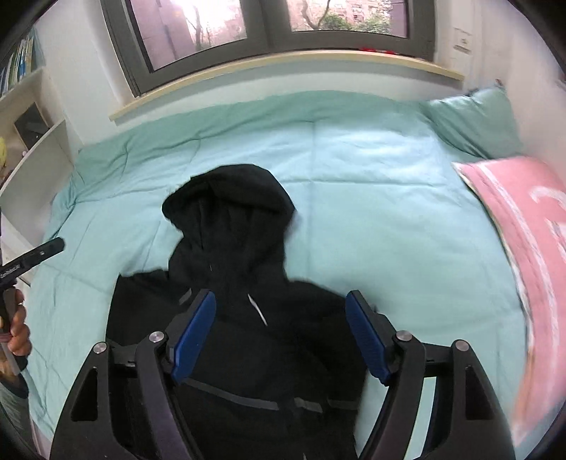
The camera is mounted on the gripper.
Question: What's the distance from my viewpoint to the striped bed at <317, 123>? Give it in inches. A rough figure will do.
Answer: striped bed not visible

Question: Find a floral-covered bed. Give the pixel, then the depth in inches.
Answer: not in frame

Question: Locate the teal bed and estimate the distance from the camera (inches).
Answer: <389, 212>, 14 inches

Question: Where in the image do you see a black jacket, and how far from the camera (in inches)?
Answer: <247, 335>, 11 inches

